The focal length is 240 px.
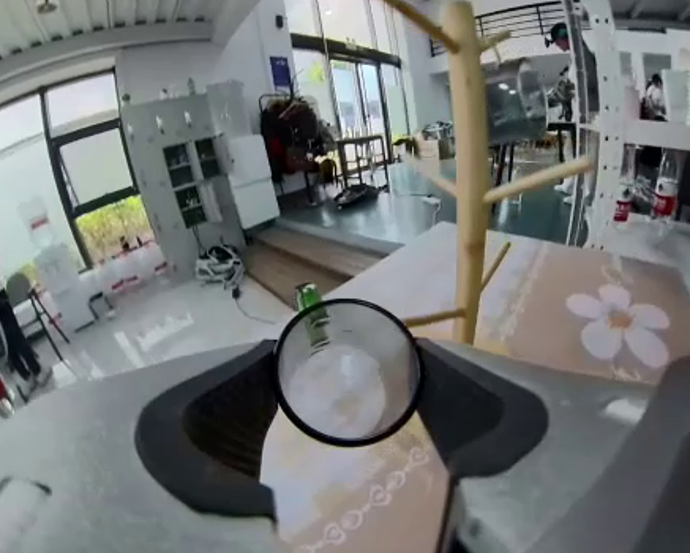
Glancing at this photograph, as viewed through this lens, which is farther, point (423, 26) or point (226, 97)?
point (226, 97)

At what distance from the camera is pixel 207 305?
1.86 meters

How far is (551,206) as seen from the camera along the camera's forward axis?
5.756ft

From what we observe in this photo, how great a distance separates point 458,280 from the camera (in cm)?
17.8

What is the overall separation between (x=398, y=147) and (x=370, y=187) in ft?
9.05

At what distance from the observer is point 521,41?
2.77 m

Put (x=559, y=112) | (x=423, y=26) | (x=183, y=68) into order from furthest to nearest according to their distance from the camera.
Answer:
(x=183, y=68)
(x=559, y=112)
(x=423, y=26)

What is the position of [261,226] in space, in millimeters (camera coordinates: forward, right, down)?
(2774, -1025, -583)

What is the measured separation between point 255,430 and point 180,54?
353.6 centimetres

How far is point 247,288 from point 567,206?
306.0 cm

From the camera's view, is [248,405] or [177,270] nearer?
[248,405]

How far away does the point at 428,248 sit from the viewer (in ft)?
1.75

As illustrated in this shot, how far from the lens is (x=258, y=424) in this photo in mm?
83

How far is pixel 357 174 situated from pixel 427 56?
442.5cm

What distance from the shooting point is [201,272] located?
213.1 centimetres

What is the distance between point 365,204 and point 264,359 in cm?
271.8

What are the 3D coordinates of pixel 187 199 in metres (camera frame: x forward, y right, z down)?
(2.145, -1.662, -0.736)

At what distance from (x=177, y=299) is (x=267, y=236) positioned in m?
1.11

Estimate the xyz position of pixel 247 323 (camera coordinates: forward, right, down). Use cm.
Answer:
(163.5, -68.0, 34.0)

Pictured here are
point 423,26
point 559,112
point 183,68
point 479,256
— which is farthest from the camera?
point 183,68

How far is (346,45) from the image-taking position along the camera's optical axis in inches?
129.31

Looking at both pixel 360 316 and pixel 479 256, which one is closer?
pixel 360 316

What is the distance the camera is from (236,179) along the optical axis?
2332 mm
